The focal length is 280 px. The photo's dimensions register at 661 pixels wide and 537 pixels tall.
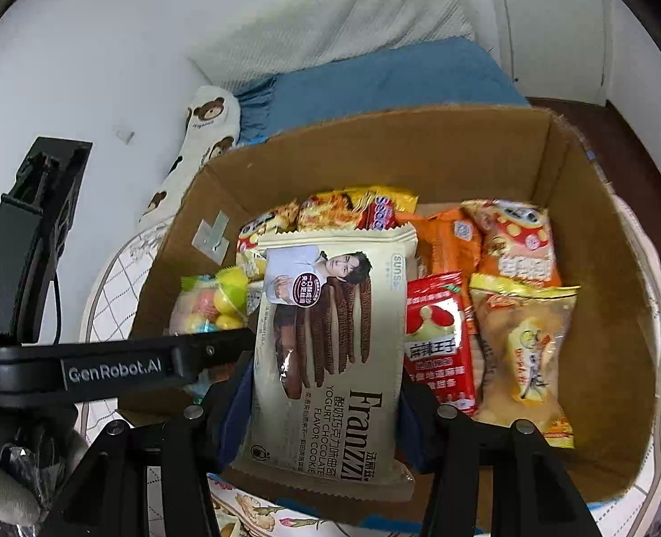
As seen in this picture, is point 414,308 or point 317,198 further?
point 317,198

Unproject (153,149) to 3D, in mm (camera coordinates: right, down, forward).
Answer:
(-819, -576, 1024)

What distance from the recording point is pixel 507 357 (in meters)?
0.136

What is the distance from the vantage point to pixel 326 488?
0.082m

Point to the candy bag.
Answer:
(209,305)

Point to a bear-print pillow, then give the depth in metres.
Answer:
(205,133), 1.097 metres

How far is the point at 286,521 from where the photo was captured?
167mm

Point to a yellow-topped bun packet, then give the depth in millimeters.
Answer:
(524, 359), 124 millimeters

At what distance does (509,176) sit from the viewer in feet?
0.661

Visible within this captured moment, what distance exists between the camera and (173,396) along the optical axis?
0.607 feet

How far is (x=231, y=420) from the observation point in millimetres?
73

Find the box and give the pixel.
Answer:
(591, 260)

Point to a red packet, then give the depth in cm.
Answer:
(438, 336), 17.1 cm

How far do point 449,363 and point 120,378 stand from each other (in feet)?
0.587

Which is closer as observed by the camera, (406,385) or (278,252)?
(406,385)

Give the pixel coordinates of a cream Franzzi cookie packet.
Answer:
[330, 340]

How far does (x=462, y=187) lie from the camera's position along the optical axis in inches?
8.94

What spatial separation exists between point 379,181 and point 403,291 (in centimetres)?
17.2

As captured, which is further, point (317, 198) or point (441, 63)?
point (441, 63)

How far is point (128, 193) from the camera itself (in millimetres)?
916

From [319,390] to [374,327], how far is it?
3.2cm

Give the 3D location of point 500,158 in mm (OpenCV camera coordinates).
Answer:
(144, -95, 189)

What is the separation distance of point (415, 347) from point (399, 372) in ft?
0.311
